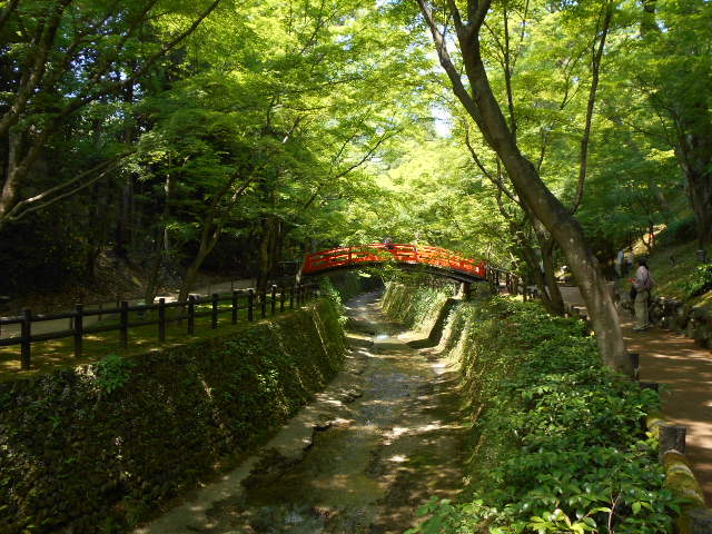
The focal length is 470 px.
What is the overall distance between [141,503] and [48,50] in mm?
6776

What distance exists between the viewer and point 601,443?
4477 mm

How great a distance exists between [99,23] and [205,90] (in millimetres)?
3824

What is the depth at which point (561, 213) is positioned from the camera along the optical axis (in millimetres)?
6387

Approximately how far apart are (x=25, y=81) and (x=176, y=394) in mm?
5562

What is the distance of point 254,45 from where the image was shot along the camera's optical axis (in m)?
11.9

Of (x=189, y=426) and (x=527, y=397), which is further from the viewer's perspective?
(x=189, y=426)

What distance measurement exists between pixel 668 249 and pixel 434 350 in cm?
1255

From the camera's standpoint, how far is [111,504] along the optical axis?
6492 mm

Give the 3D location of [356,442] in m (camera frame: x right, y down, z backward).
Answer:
(0.01, 4.02, -10.80)

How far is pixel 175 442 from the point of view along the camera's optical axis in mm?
7938

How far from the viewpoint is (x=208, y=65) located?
15148 millimetres

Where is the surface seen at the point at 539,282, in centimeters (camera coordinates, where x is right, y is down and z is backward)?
(479, 39, -1234)

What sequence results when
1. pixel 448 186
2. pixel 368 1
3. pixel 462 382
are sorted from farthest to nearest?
pixel 448 186
pixel 462 382
pixel 368 1

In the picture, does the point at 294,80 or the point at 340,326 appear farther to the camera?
the point at 340,326

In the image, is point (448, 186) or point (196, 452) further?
point (448, 186)

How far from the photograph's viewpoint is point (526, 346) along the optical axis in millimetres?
9602

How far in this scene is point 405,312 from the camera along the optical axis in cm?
3366

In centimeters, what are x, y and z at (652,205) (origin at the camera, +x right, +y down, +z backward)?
(1537, -320, -2442)

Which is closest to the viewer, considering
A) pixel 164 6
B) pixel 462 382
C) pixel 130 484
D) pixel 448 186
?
pixel 130 484

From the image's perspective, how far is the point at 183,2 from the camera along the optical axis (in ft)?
27.1

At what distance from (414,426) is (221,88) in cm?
941

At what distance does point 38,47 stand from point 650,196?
24.4 meters
